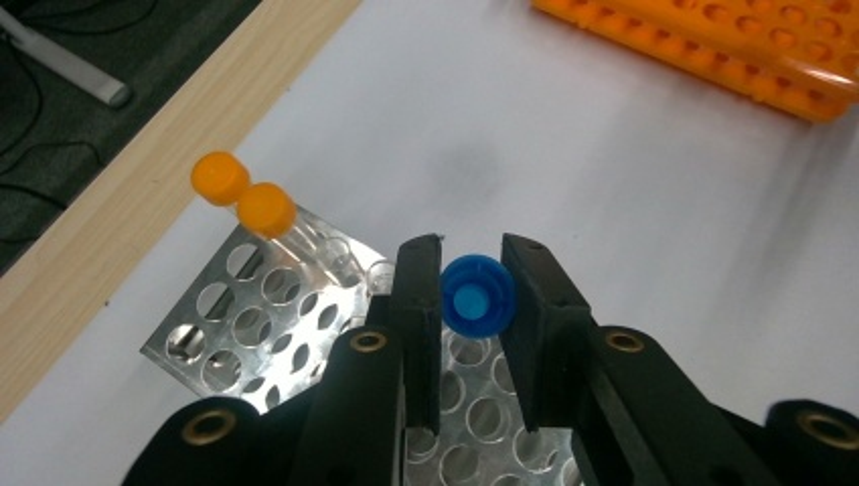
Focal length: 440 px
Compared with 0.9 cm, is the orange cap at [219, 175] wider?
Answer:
yes
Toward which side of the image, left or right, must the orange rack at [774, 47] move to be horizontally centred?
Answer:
left
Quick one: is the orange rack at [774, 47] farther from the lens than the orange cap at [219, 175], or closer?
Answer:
farther
